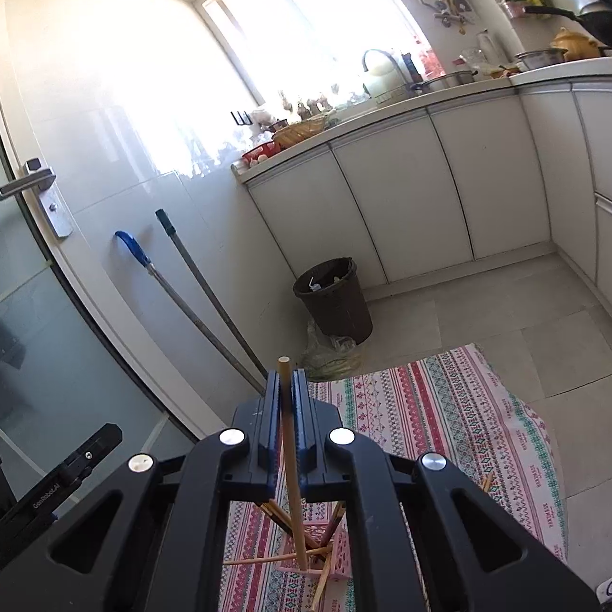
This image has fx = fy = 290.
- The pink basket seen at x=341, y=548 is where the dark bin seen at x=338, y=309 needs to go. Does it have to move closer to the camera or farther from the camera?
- closer
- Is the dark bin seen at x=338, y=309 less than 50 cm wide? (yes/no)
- yes
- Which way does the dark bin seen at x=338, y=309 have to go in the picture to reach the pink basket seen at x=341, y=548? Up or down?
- down
